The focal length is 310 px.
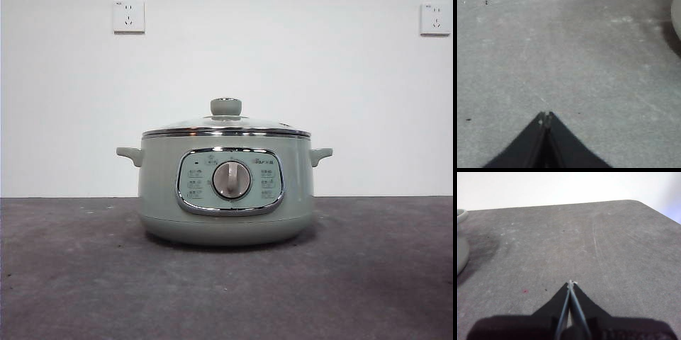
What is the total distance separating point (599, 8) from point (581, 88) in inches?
7.51

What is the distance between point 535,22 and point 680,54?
7.50 inches

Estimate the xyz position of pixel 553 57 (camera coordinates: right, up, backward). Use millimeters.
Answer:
(-19, 32, -357)

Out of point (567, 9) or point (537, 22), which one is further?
point (567, 9)

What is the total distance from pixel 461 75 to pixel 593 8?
0.762ft

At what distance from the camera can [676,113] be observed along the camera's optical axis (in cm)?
29.8

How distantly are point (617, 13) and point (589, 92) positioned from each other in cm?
18.5

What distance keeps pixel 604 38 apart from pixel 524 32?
10.5 cm

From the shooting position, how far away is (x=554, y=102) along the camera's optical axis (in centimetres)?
29.8

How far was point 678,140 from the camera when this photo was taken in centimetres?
27.3

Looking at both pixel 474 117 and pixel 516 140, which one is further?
pixel 474 117

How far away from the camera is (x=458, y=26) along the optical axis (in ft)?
1.317

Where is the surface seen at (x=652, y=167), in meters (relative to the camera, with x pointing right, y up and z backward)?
(0.064, -0.064, -0.249)

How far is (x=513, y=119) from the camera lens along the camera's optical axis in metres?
0.278

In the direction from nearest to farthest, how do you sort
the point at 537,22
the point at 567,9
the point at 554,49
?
the point at 554,49 → the point at 537,22 → the point at 567,9

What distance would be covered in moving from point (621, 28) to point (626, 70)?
9.6 centimetres

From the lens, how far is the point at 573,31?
1.332 feet

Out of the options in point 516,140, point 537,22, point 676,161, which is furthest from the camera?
point 537,22

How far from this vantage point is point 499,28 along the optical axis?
402 millimetres

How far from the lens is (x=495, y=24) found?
409 mm

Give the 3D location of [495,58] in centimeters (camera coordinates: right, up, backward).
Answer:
(-8.6, 3.0, -34.8)

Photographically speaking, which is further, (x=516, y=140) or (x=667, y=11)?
(x=667, y=11)

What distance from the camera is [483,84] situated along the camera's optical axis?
0.312 m
